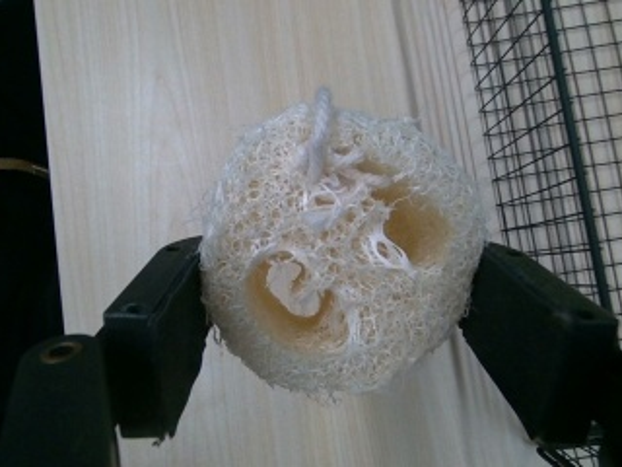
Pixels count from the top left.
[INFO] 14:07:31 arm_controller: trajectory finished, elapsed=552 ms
From this vantage point, how far off is the surface at (226, 359)? (in meters)
Answer: 0.227m
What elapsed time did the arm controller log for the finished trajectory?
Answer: The logged elapsed time was 552 ms.
The surface at (350, 318) is how far from the camera? (in meters)
Answer: 0.081m
What's the depth of the loofah at (341, 248) in this frame? (in meters)
Answer: 0.080m
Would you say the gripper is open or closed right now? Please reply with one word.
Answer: Open
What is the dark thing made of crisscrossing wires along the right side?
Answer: It looks like a wire mesh basket or rack.
Tell me how far into the scene the surface at (356, 320) sits, measured from the camera. (in meters)
Answer: 0.081m
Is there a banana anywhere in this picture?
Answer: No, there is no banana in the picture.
